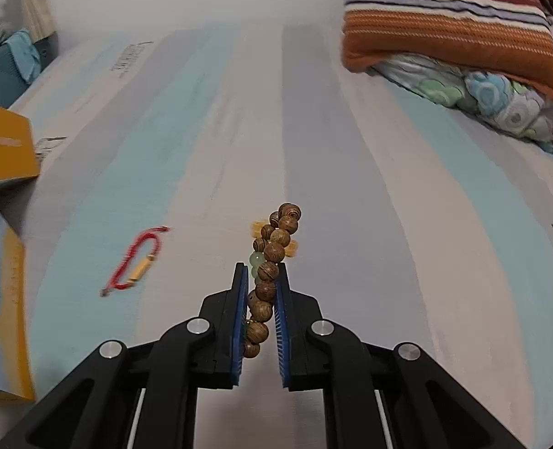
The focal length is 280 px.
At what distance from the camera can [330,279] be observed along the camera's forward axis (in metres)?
0.289

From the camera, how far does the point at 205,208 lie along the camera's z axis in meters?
0.346

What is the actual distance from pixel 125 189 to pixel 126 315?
0.650ft

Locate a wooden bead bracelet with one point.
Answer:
[272, 258]

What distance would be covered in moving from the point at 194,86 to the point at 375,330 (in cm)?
62.8

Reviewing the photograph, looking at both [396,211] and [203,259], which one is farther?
[396,211]

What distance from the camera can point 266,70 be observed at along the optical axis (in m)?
0.656

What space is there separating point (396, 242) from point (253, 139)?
28.1 cm

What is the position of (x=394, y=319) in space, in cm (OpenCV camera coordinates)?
(12.0, 9.9, 25.9)

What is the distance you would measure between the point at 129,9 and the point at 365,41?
0.944 metres

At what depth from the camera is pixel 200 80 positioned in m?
0.619

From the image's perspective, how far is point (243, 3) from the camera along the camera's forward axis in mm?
821

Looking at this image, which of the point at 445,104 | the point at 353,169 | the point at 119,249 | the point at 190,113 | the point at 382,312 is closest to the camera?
the point at 382,312

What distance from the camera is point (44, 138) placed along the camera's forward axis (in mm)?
473

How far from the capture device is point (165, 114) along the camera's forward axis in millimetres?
512

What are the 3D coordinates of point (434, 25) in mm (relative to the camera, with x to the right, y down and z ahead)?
(395, -470, 475)

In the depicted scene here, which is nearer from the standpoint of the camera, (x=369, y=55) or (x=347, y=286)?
(x=347, y=286)

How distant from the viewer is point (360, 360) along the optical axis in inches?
2.56
